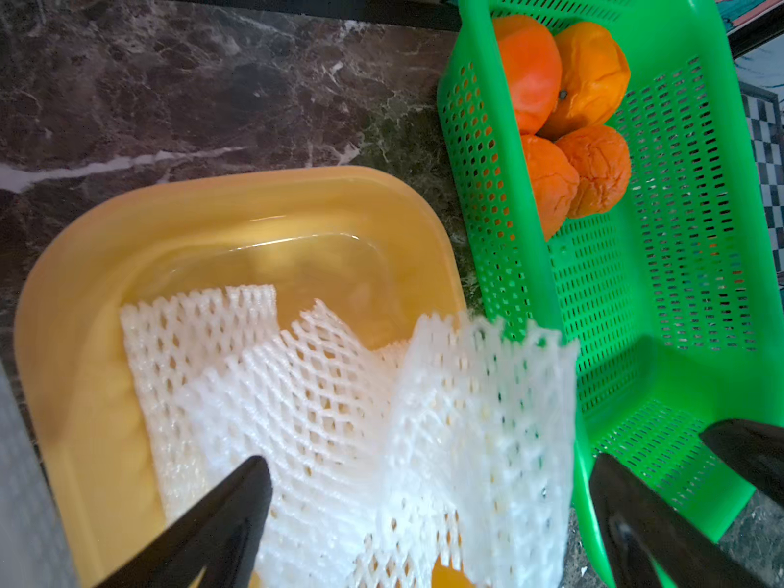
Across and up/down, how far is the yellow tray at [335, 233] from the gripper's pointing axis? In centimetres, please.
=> left 5.7cm; up 2.2cm
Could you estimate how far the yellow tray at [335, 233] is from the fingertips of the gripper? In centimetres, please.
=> approximately 14.7cm
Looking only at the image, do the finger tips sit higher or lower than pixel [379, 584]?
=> higher
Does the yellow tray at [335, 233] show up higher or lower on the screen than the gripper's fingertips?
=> higher
